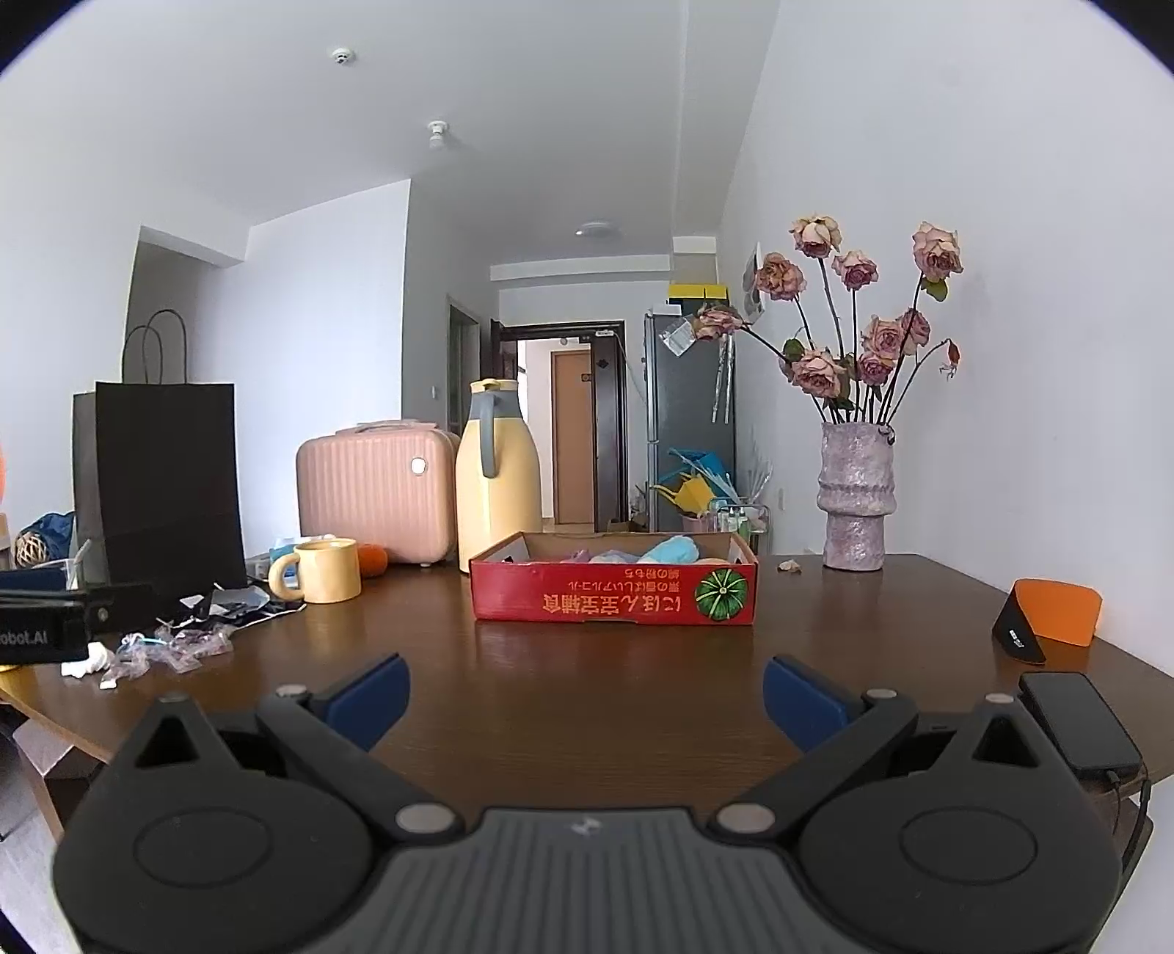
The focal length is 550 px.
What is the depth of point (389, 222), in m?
2.885
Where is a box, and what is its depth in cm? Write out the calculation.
Position in the image: (519, 577)
Edges: (470, 577), (756, 579)
Apparent span = √((756 - 470)² + (579 - 577)²) = 286 px
Physical span ≈ 32.2 cm
Distance from the camera = focal length × physical span / apparent span = 550 × 32.2 / 286 = 61.9 cm
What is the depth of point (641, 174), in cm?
294.2
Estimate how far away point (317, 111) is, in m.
1.893
